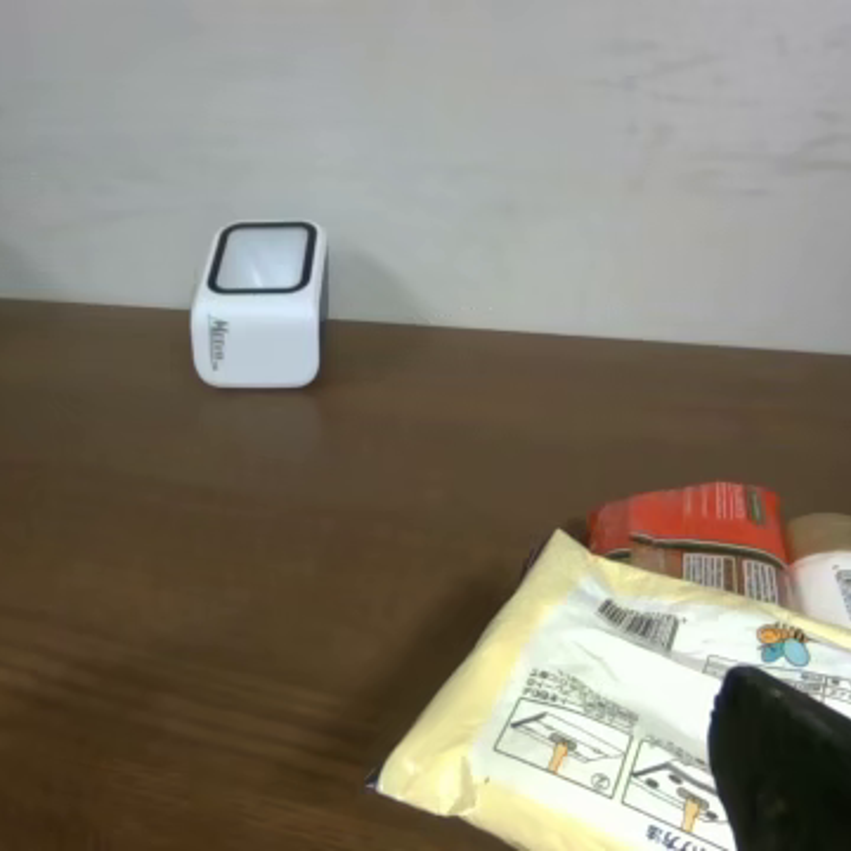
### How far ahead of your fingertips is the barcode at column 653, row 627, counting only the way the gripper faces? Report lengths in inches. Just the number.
5.0

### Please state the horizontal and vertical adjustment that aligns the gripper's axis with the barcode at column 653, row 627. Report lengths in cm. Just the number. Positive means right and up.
(+10.3, -9.3)

